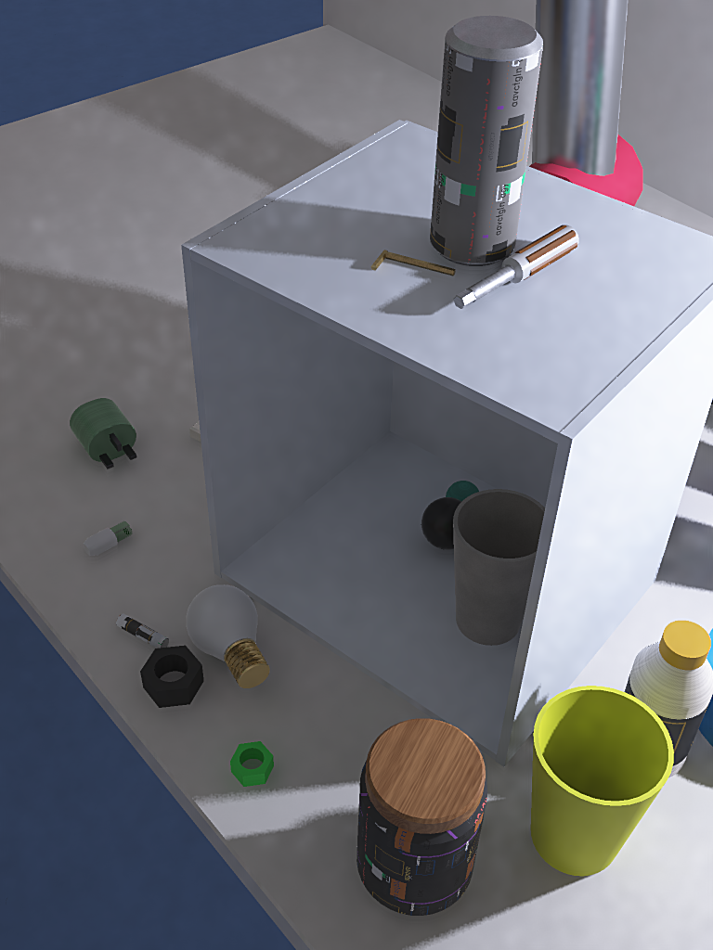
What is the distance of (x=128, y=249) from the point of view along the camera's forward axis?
1242 mm

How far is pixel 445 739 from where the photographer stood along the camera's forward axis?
657 millimetres

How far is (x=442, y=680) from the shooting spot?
2.687 feet

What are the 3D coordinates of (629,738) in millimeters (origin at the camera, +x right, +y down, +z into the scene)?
(173, 167, 703)

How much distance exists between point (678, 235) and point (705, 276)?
0.05 metres

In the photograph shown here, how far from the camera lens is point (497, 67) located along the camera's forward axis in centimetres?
58.8

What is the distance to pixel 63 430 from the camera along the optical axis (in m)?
1.02

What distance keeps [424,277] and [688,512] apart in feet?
1.35

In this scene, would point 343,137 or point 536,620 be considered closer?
point 536,620

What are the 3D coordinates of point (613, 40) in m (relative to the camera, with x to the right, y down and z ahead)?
(0.223, -0.378, 0.969)

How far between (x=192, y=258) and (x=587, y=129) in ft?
1.59

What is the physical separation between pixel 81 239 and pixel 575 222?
70.8 centimetres

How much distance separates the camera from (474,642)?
2.772ft

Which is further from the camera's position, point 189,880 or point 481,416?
point 189,880

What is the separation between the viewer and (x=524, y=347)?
2.033ft

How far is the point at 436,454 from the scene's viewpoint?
993 mm
